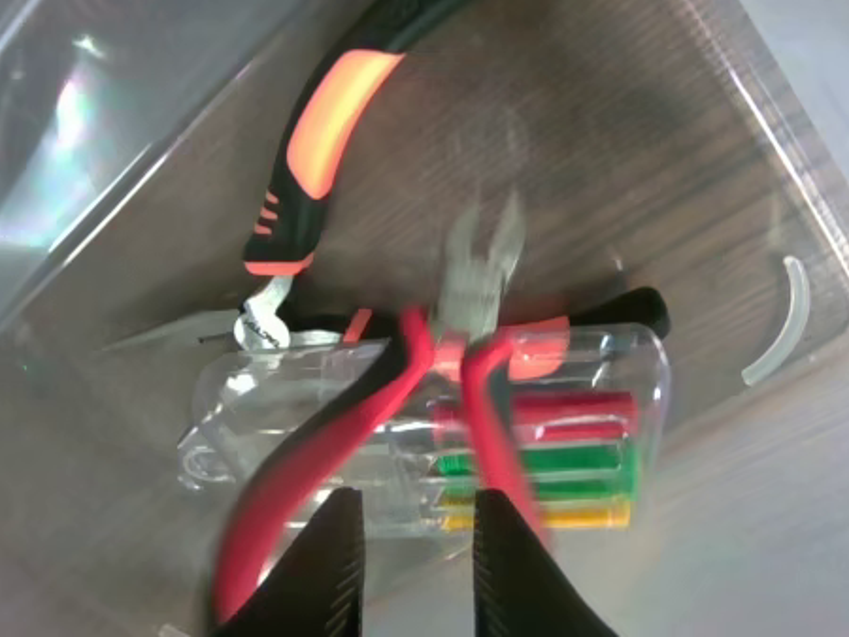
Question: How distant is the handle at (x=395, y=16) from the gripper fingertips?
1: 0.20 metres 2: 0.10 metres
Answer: 2

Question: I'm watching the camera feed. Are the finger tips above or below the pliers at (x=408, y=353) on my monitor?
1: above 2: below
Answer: 2

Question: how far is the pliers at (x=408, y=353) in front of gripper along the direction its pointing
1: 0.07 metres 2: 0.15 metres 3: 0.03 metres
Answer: 1

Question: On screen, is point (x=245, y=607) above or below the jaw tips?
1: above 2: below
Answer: 2

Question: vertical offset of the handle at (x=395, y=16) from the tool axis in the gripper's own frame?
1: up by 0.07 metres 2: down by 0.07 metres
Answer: 1

